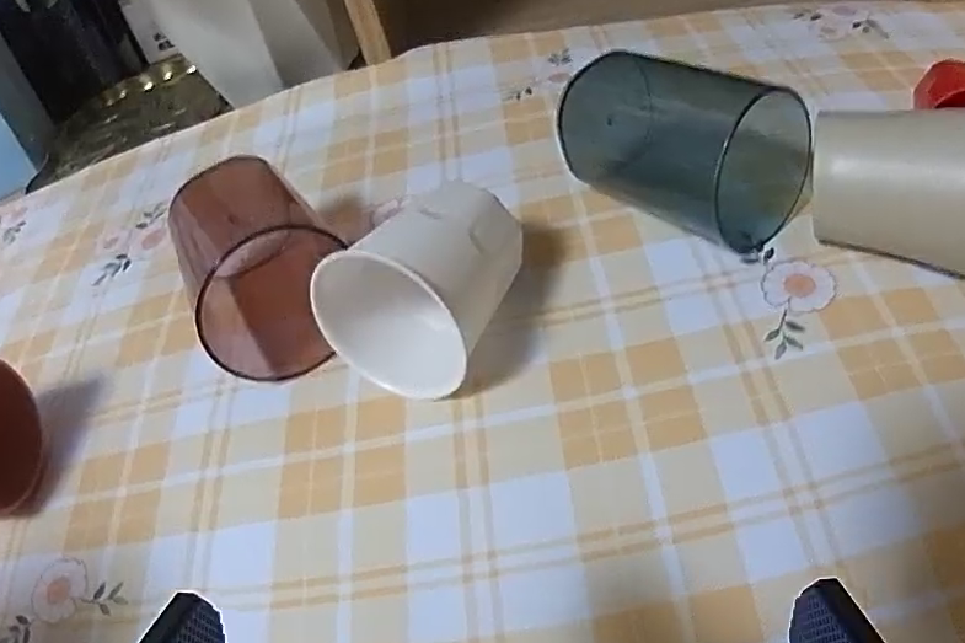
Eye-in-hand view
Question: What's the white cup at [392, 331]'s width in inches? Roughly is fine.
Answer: 2

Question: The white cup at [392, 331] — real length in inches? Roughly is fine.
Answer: 3

